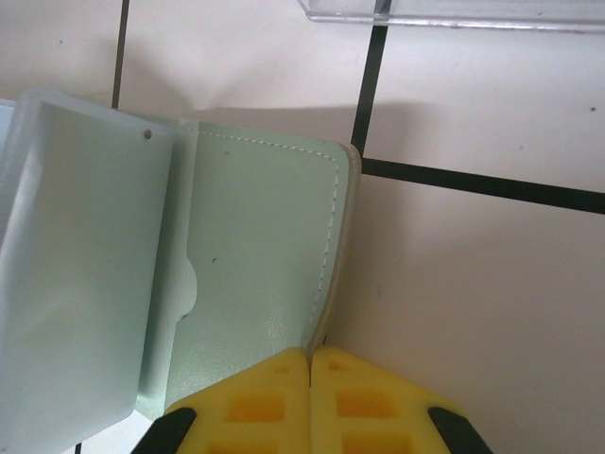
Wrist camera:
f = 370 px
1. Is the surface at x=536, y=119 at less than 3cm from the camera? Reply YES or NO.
NO
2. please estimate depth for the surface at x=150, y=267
12.1cm
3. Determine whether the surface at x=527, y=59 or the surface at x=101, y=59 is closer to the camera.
The surface at x=527, y=59
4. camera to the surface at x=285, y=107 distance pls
10.3cm
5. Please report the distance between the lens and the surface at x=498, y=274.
7.9cm
